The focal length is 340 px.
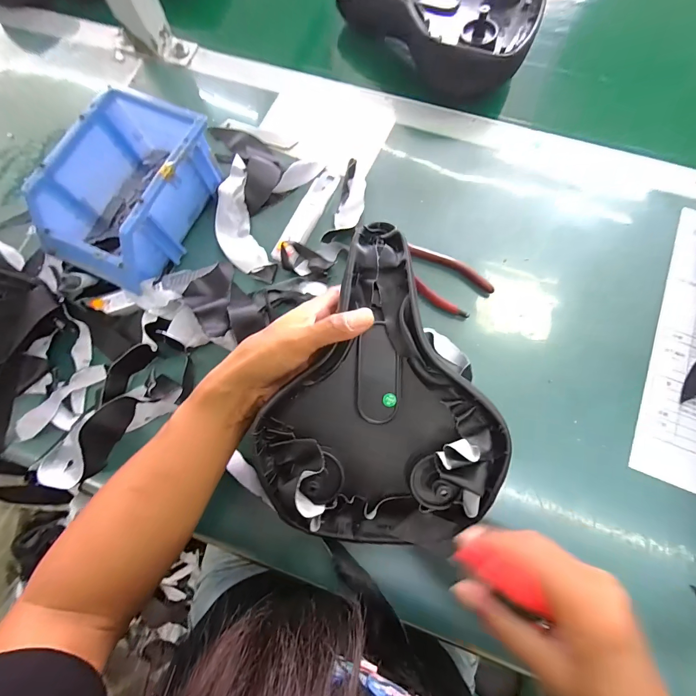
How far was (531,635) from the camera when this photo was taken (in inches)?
7.40

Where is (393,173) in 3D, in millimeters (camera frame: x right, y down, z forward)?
(51, -197, 380)

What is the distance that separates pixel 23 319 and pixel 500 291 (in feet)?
1.522

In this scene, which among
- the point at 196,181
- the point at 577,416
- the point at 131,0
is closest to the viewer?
the point at 577,416

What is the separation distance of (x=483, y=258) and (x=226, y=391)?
0.300m

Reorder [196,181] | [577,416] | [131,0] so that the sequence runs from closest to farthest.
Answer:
[577,416]
[196,181]
[131,0]

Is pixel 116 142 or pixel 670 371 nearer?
pixel 670 371

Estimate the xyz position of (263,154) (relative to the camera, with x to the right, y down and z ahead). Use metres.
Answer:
(-0.101, -0.232, 0.404)

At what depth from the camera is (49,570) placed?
0.719ft

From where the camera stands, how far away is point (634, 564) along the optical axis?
292mm

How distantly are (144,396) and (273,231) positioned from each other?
215 mm

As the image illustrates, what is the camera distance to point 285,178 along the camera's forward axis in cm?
38.8

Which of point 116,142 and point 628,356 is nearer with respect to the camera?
point 628,356

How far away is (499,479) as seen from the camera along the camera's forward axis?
9.50 inches

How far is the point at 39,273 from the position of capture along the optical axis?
37.2cm

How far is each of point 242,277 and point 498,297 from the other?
0.895 ft

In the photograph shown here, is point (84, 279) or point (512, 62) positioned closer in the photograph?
point (84, 279)

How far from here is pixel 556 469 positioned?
0.315 meters

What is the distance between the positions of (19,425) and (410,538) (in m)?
0.366

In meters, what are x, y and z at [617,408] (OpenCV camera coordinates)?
(0.256, 0.057, 0.321)

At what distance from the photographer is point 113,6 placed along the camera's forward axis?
40.4 cm

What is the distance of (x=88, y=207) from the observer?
14.53 inches

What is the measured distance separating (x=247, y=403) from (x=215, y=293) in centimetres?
15.1
